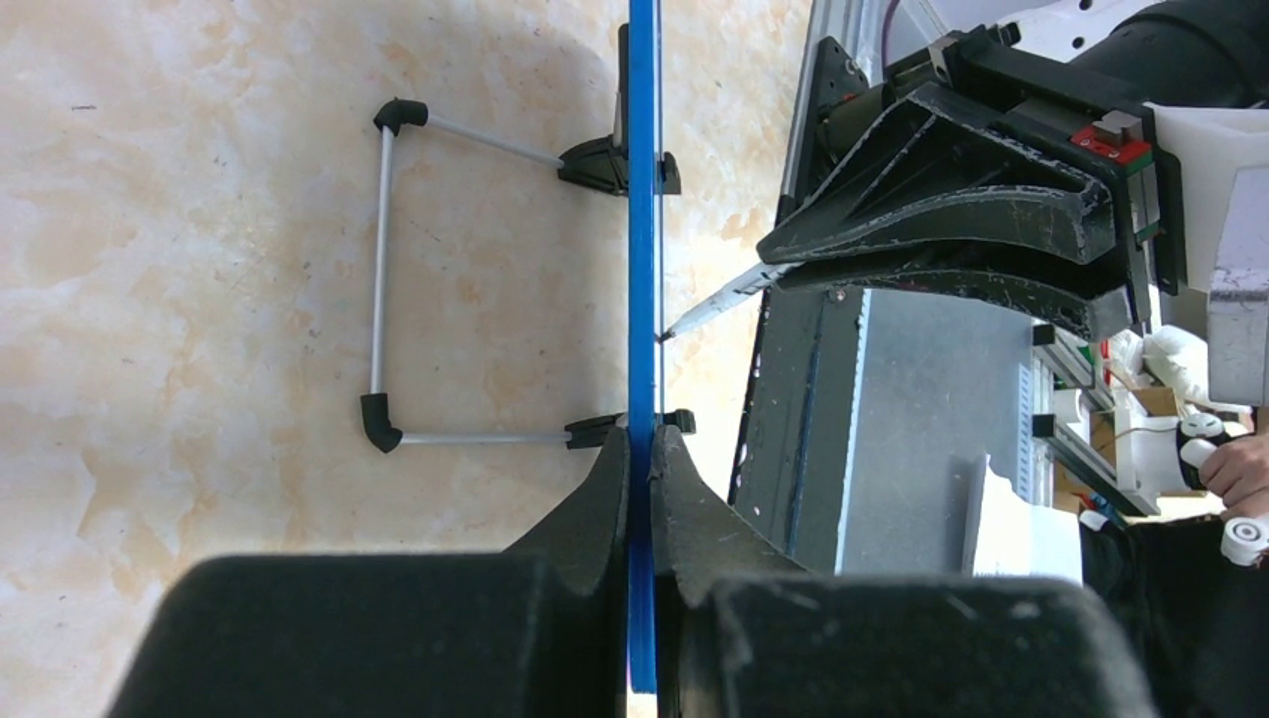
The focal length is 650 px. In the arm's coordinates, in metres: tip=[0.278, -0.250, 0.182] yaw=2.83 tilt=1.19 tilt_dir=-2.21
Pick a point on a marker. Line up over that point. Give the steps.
Marker: pixel (759, 277)
Spot straight below the gripper: (397, 466)
Offset right in the image ≈ 0.100 m
Offset up in the image ≈ 0.075 m
Image right, in the arm's axes = (cos(yaw), sin(yaw)) = (cos(2.83), sin(2.83)) = (-0.952, 0.307)
Image up, in the arm's axes = (-sin(yaw), cos(yaw)) = (-0.307, -0.952)
Move = offset right · image right + offset up · image up = 0.100 · (-0.952, 0.307) + 0.075 · (-0.307, -0.952) = (-0.118, -0.041) m
New position = tip + move = (0.278, -0.250) + (-0.118, -0.041) = (0.160, -0.291) m
Length of the move = √((-0.118)² + (-0.041)²) = 0.125 m
Lined up to begin with (within 0.02 m)? 0.125 ≥ 0.02, so no
